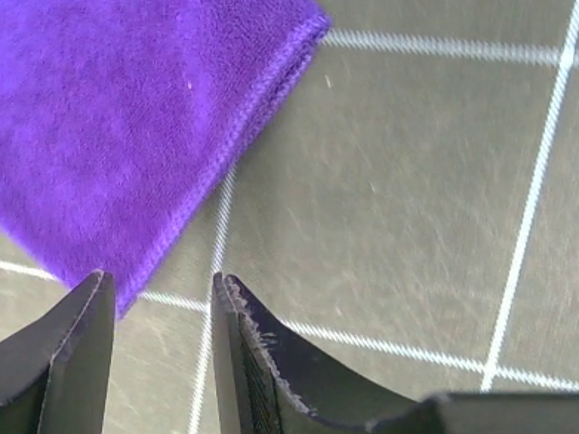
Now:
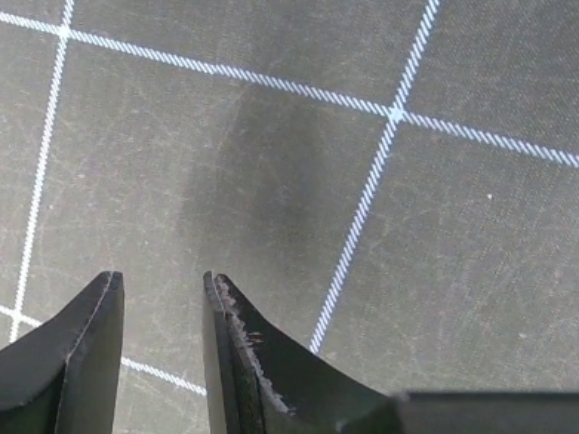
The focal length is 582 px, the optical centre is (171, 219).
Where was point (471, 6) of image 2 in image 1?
out of view
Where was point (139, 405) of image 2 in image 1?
hidden
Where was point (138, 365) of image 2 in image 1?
hidden
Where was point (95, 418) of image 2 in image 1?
on the gripper
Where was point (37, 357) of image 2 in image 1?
on the gripper
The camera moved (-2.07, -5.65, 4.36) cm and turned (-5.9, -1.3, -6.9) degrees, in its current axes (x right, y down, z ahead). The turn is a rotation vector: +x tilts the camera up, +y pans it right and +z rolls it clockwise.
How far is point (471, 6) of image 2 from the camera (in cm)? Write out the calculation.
Match in image 1: out of view, so can't triangulate
Estimated depth ≈ 15.3 cm
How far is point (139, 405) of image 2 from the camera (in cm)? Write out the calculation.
Match in image 1: hidden, so can't triangulate
Estimated depth ≈ 21.7 cm
